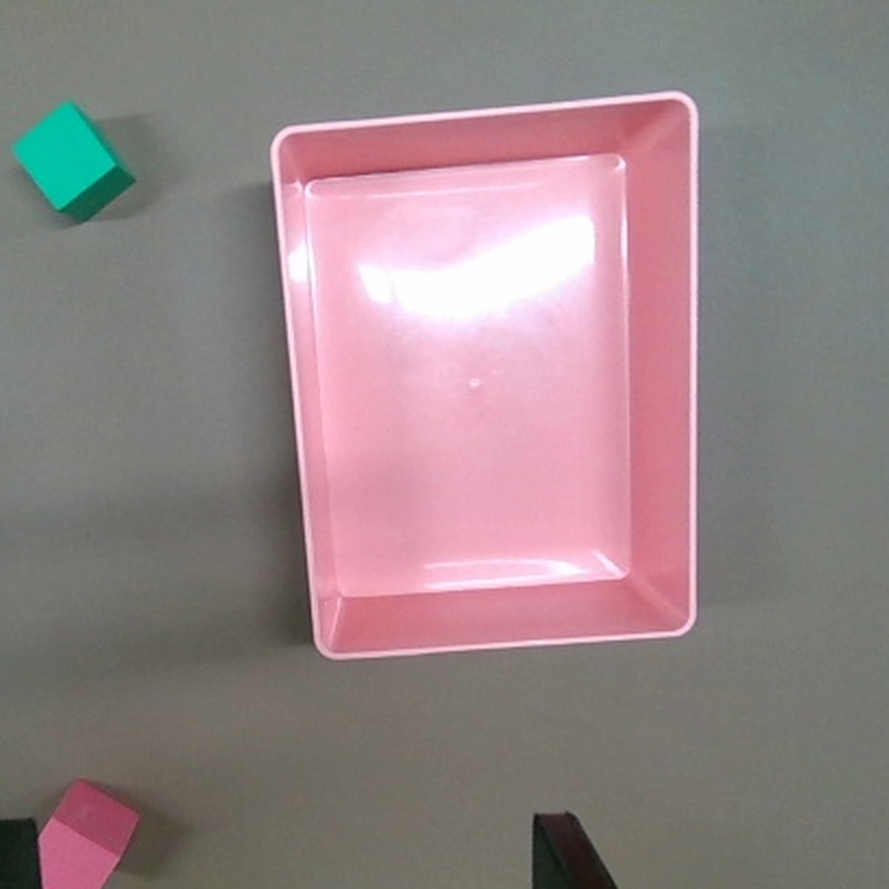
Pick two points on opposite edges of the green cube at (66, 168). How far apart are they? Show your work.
Real size ≈ 5.3 cm
Edges: (40, 190), (104, 138)
Size in the image = √((104 - 40)² + (190 - 138)²) = 82 px
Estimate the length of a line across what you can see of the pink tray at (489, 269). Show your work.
Real size ≈ 33.5 cm
Edges: (481, 112), (528, 644)
Size in the image = √((528 - 481)² + (644 - 112)²) = 534 px
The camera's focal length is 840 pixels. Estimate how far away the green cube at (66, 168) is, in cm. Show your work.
Distance from the camera = focal length × real size / size in the image = 840 × 5.3 / 82 = 54.3 cm
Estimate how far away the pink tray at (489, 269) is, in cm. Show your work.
Distance from the camera = focal length × real size / size in the image = 840 × 33.5 / 534 = 52.7 cm
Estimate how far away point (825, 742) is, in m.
0.655
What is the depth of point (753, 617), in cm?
63.3
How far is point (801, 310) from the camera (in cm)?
57.8
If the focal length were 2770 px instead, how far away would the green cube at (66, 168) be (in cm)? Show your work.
Distance from the camera = focal length × real size / size in the image = 2770 × 5.3 / 82 = 179.0 cm
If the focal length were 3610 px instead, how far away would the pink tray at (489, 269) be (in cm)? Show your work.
Distance from the camera = focal length × real size / size in the image = 3610 × 33.5 / 534 = 226.5 cm
